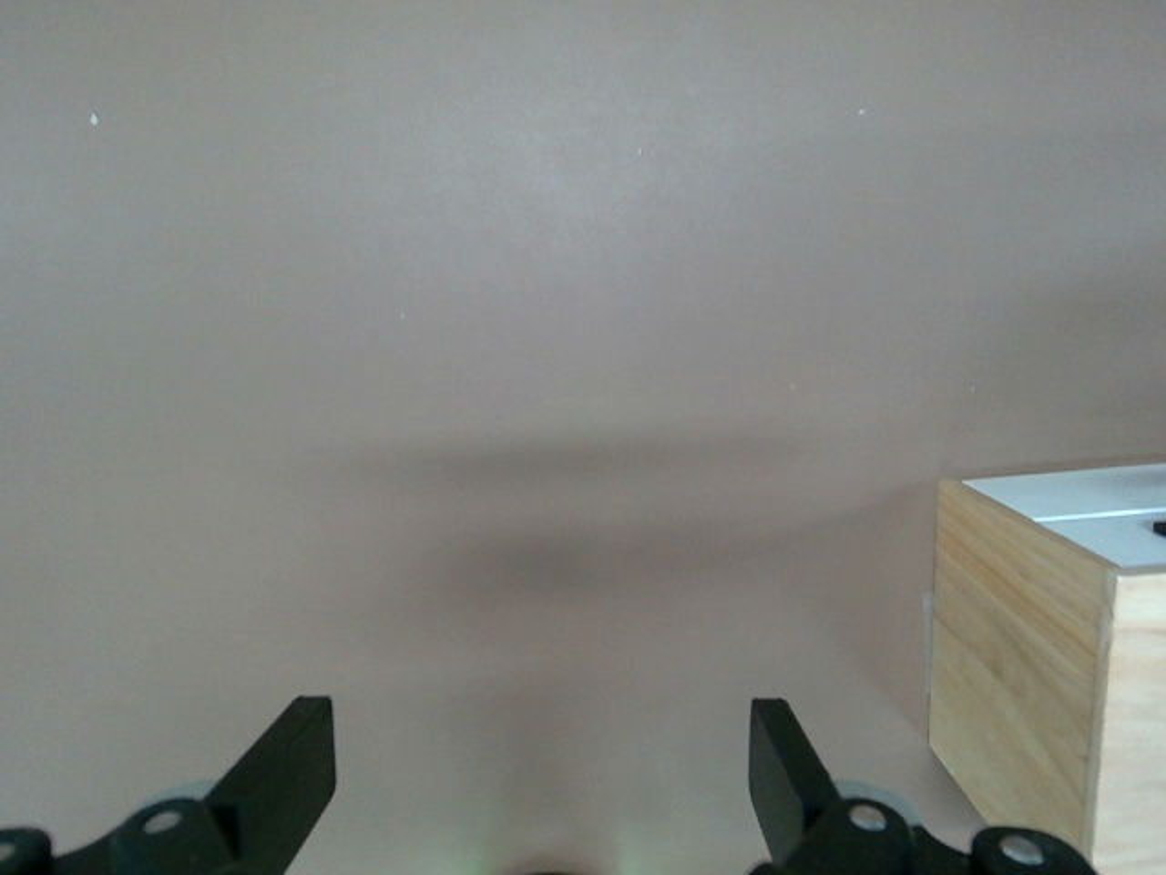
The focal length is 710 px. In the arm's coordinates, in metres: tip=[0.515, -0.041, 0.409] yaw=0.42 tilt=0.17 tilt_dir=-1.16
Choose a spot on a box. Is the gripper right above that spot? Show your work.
Box: at (1050, 560)
Spot straight below the gripper: (576, 393)
Gap right in the picture ≈ 0.304 m
Gap up in the picture ≈ -0.087 m
Picture right, in the arm's axes = (cos(yaw), sin(yaw)) = (cos(0.42), sin(0.42)) = (0.913, 0.408)
Picture up, in the arm's axes = (-sin(yaw), cos(yaw)) = (-0.408, 0.913)
Move = gap right × picture right + gap up × picture up = 0.304 × (0.913, 0.408) + (-0.087) × (-0.408, 0.913) = (0.313, 0.045) m
Target = tip + move = (0.515, -0.041) + (0.313, 0.045) = (0.828, 0.004) m
Distance to move = √(0.313² + 0.045²) = 0.316 m
Lined up (within 0.02 m)? 0.316 ≥ 0.02, so no
